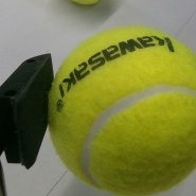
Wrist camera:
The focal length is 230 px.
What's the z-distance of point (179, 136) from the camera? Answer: 6.2cm.
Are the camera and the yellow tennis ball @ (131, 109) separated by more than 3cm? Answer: Yep.
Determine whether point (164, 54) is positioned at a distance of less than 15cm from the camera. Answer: Yep.
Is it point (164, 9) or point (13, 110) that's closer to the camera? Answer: Point (13, 110).
